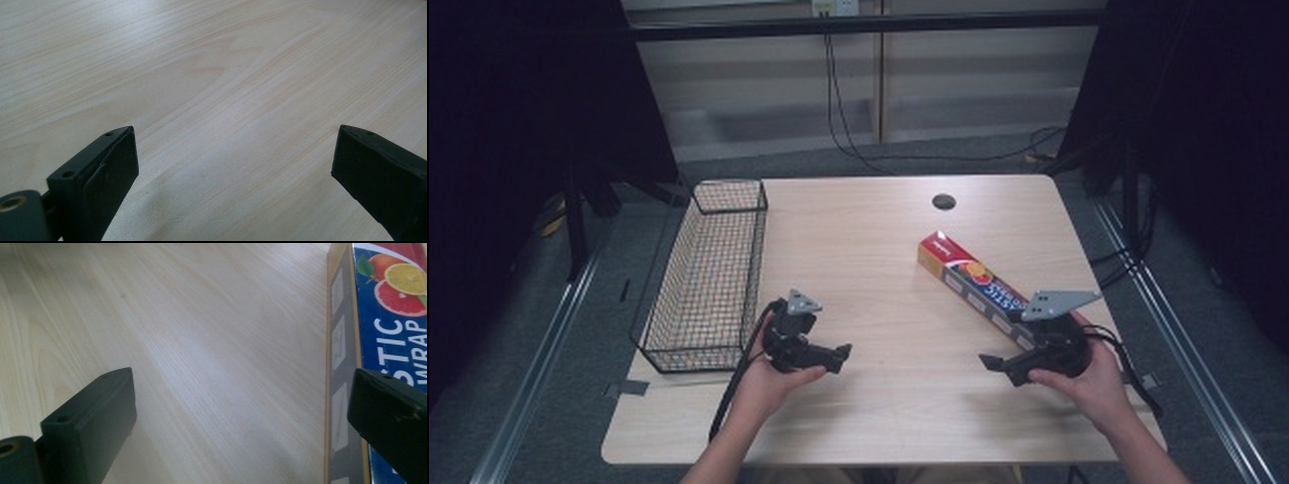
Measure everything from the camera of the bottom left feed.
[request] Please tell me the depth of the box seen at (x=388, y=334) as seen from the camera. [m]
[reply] Depth: 0.127 meters.
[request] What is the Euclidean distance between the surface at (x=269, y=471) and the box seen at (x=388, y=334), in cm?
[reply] I'd say 10.2 centimeters.
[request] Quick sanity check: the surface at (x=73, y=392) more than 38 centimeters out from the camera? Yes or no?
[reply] No
